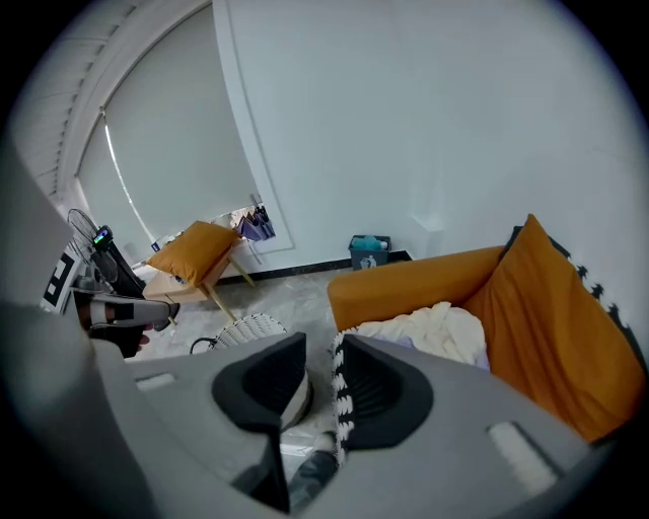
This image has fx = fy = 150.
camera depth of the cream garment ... 12.6 inches.
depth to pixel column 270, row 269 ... 49.6 inches.
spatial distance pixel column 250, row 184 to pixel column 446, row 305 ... 50.1 inches.
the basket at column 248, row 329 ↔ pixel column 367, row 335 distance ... 18.1 inches.
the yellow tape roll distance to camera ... Not found.
